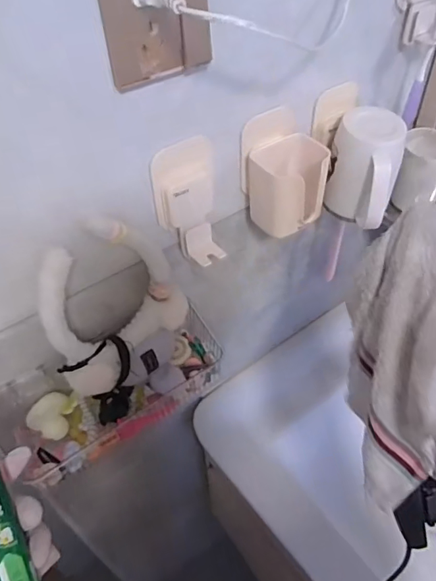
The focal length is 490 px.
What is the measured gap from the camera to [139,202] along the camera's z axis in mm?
476

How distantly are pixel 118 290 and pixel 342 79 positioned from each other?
33.7 cm

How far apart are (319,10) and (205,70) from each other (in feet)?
0.42

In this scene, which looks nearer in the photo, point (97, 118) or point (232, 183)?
point (97, 118)

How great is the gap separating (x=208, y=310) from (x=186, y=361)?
0.11 meters

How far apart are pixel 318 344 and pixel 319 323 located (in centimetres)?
3.8

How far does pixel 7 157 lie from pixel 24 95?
0.05 metres

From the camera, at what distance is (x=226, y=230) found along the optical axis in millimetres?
583

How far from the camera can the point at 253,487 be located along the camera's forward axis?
2.301 feet

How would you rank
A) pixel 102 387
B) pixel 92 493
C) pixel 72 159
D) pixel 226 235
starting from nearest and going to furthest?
pixel 72 159 → pixel 102 387 → pixel 226 235 → pixel 92 493

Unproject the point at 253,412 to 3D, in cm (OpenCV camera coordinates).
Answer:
(5.8, 19.5, 77.4)

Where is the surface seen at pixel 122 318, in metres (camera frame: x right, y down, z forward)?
(-0.103, 0.032, 0.552)

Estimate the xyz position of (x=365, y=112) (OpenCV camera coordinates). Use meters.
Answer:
(0.159, -0.190, 0.521)

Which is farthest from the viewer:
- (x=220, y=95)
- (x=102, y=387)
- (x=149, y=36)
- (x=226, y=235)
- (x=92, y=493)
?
(x=92, y=493)

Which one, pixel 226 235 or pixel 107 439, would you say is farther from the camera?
pixel 226 235

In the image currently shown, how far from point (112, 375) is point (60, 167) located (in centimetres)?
20.8

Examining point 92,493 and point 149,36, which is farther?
point 92,493

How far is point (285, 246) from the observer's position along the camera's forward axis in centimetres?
69.0

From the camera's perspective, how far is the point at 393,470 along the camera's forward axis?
39.1cm

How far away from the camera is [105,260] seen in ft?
1.64

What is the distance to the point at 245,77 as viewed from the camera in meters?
0.46

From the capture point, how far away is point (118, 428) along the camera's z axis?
20.52 inches

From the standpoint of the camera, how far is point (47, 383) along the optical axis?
547mm
